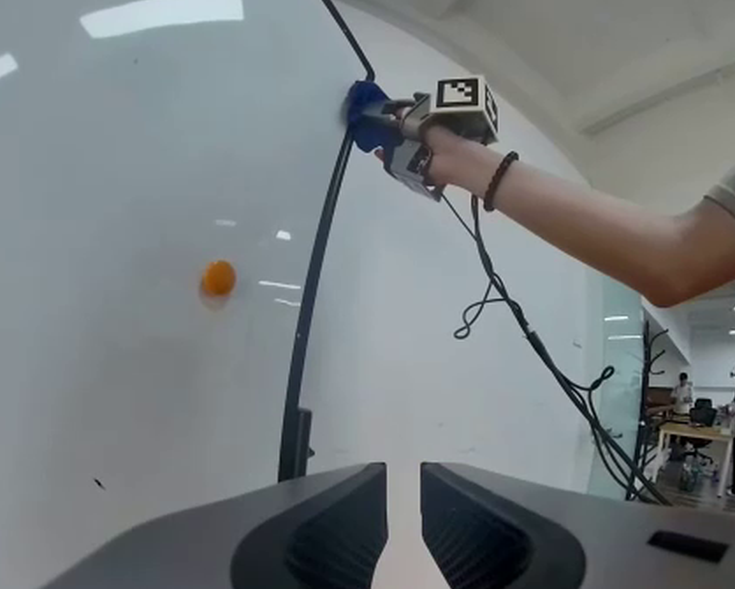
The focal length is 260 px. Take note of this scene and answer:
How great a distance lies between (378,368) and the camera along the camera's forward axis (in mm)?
616

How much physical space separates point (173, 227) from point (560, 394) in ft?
4.167

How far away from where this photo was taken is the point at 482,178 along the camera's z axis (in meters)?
0.293

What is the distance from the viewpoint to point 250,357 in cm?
25.6

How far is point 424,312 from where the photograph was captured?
2.274 feet

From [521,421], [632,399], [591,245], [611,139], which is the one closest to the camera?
[591,245]

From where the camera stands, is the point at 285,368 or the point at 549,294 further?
the point at 549,294

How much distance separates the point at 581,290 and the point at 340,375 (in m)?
1.225

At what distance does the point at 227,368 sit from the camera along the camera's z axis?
23.3 cm

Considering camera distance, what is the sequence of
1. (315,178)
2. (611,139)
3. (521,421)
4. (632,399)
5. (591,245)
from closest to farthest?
1. (591,245)
2. (315,178)
3. (521,421)
4. (632,399)
5. (611,139)

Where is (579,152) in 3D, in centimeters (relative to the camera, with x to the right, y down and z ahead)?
(148.8, -111.6, 149.1)

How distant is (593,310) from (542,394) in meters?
0.647

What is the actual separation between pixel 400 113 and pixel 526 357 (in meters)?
0.861

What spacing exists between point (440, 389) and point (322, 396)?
32.2cm

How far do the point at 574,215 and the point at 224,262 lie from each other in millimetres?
352

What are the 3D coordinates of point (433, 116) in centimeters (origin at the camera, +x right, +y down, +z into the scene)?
(7.6, -22.9, 30.6)

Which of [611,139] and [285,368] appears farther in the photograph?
[611,139]

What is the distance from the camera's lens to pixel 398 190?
0.736 metres

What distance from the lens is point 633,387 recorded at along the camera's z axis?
3.963 ft

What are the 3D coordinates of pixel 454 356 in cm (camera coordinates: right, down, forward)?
(24.4, 17.2, 70.5)

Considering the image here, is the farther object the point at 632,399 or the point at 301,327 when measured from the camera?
the point at 632,399

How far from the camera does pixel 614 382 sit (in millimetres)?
1083

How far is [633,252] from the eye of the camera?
0.201 metres
